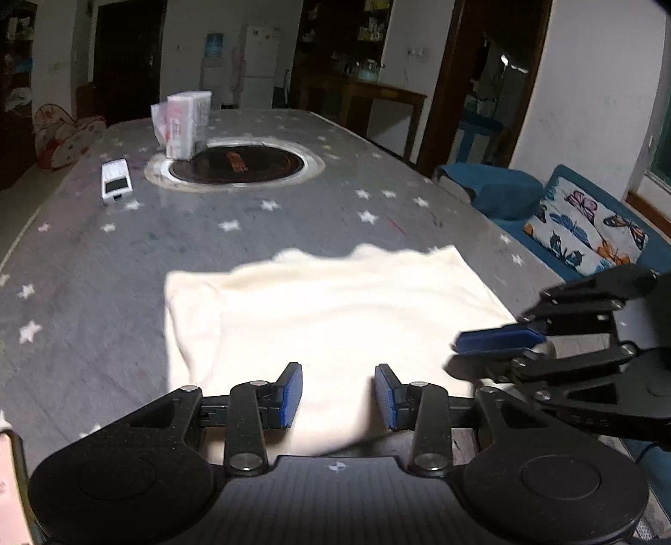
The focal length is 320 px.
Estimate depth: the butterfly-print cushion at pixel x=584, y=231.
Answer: 116.4 cm
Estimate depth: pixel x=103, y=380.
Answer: 15.9 cm
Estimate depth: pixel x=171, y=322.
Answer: 19.2 cm
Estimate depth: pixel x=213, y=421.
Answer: 9.0 cm
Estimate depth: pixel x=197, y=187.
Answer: 40.8 cm
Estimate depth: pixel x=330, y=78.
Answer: 212.5 cm
